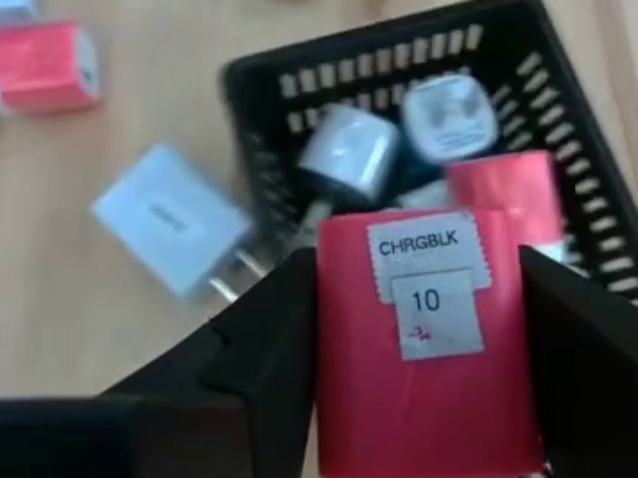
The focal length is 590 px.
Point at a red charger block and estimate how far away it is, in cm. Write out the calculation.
Location: (429, 346)
Edges: (319, 349), (525, 342)
Size in the image = √((525 - 319)² + (349 - 342)²) = 206 px
Physical size ≈ 3.1 cm
Distance from the camera = focal length · physical size / size in the image = 590 · 3.1 / 206 = 8.9 cm
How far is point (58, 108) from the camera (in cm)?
22.3
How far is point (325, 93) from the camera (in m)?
0.210
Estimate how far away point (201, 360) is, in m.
0.066
